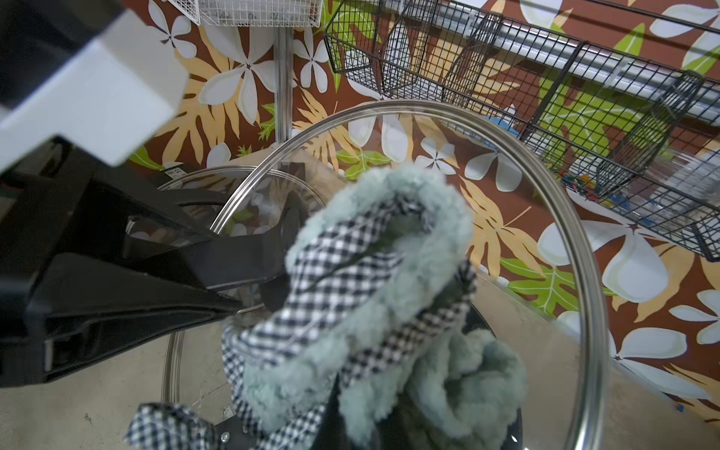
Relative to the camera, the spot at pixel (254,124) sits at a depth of 0.75 m.
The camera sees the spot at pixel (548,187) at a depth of 0.14 m.
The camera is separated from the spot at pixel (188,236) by 0.15 m.
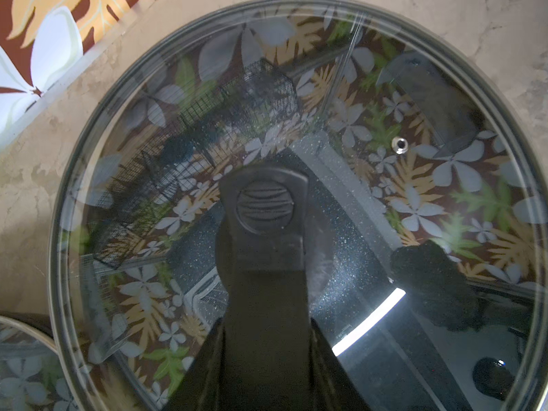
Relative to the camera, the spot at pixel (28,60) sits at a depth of 0.28 m.
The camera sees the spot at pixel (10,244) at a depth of 0.28 m.
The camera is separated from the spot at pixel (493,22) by 0.23 m.
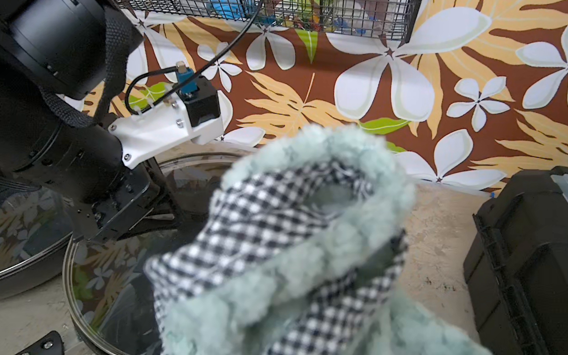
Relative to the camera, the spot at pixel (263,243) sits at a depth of 0.07 m.
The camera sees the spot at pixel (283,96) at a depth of 0.66 m.
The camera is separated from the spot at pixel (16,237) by 0.44 m.
